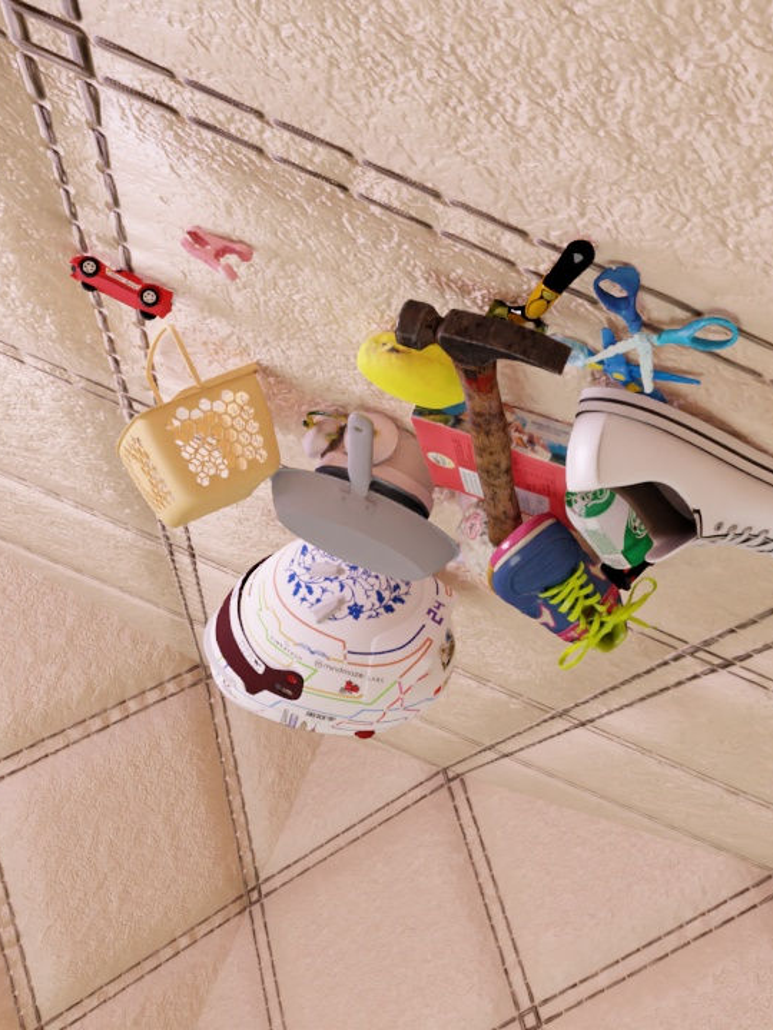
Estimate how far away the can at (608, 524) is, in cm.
108.0
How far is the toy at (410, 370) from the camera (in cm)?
102.8
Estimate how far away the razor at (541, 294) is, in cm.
84.7
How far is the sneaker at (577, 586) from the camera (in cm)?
116.8
